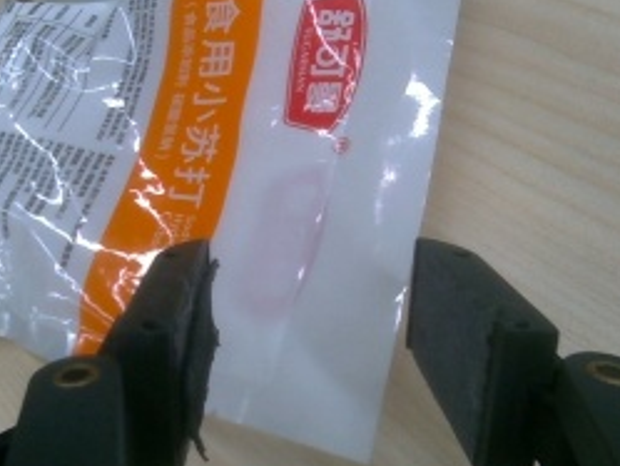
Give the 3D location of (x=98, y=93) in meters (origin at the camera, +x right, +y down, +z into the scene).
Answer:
(-0.074, -0.049, 0.185)

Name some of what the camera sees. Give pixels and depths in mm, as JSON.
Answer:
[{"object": "bag", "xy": [210, 133], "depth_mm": 170}]

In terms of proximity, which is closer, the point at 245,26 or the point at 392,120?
the point at 392,120

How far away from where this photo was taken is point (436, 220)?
157 mm

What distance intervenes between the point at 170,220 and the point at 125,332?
0.096 metres

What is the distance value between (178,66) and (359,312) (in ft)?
0.339

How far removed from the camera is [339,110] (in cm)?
15.6

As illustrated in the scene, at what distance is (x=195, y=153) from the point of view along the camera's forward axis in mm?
169

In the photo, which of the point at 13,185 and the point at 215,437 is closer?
the point at 215,437

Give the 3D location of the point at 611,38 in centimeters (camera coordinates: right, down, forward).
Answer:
(8.7, -5.7, 16.6)

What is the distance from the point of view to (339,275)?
145 mm

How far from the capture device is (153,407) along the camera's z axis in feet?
0.229

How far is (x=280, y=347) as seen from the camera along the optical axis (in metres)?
0.143

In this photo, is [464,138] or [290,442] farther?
[464,138]

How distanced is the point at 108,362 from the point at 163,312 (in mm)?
10

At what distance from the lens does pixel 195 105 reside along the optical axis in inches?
6.87

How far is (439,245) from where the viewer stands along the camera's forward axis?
10.0cm
